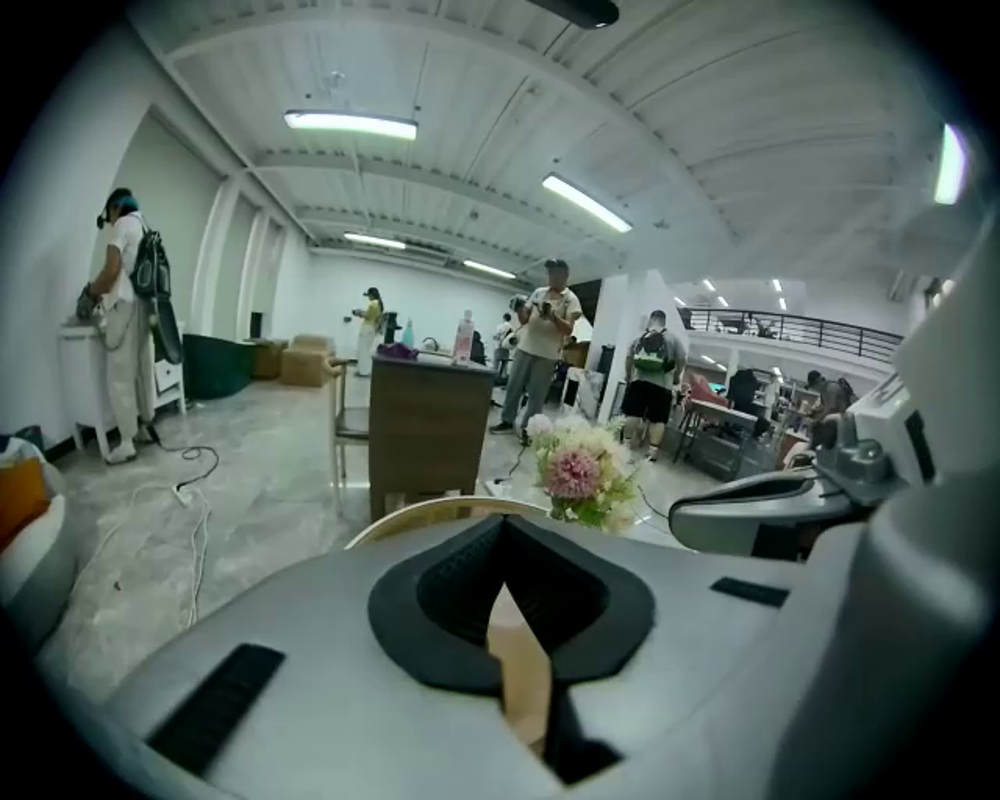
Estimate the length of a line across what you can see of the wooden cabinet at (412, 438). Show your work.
Actual size ≈ 45.4 cm
Edges: (368, 436), (484, 443)
Apparent size = sqrt((484 - 368)^2 + (443 - 436)^2) = 116 px
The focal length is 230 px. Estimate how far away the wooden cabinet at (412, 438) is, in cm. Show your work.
Depth = focal length * actual size / apparent size = 230 * 45.4 / 116 = 90.0 cm
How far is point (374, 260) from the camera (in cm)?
421.0
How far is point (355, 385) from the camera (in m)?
3.112
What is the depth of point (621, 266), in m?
3.444
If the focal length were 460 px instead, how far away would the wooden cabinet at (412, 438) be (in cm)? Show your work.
Depth = focal length * actual size / apparent size = 460 * 45.4 / 116 = 180.0 cm
